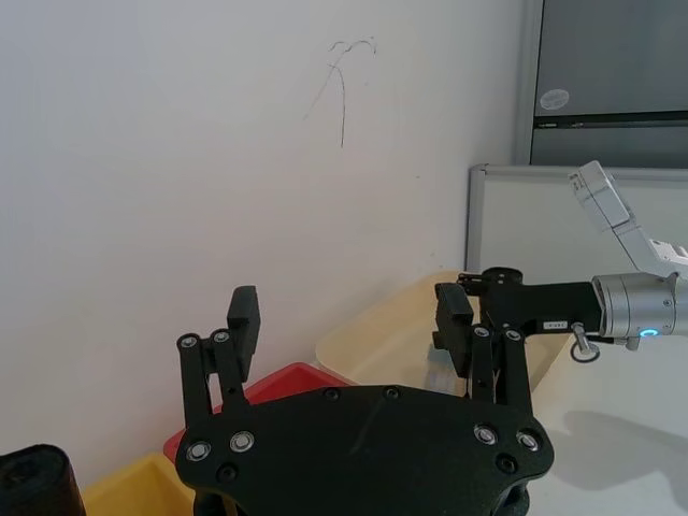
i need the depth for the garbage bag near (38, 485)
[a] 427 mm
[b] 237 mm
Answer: [b]
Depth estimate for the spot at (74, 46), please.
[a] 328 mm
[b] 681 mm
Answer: [a]
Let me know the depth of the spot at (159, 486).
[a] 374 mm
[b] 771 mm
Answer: [a]
